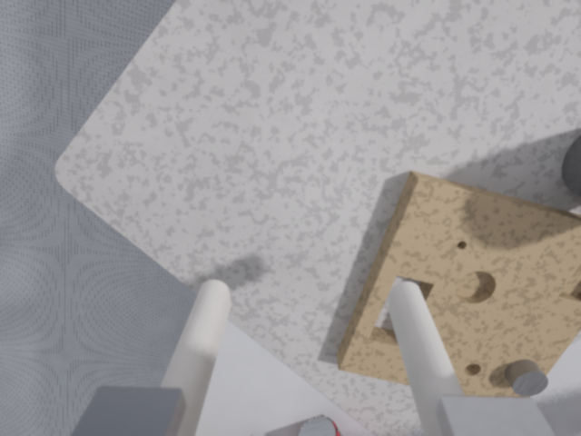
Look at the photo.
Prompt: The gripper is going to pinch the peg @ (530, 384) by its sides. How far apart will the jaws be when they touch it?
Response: Roughly 1.9 centimeters.

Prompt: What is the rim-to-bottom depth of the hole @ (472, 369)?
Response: Roughly 0.6 centimeters.

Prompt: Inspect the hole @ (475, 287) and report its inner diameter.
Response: Roughly 2.1 centimeters.

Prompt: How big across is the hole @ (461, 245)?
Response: Roughly 0.5 centimeters.

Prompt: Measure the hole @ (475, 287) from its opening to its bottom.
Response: Roughly 0.6 centimeters.

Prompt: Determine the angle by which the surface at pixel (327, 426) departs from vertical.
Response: Roughly 0 deg.

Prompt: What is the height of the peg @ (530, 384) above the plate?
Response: Roughly 0.9 centimeters.

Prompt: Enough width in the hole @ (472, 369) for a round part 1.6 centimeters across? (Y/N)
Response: N.

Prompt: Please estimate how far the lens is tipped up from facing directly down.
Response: Roughly 23 deg.

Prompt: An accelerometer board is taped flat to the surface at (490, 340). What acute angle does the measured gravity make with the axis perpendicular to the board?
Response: Roughly 0 deg.

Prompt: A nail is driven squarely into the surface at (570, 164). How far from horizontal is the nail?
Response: Roughly 6 deg.

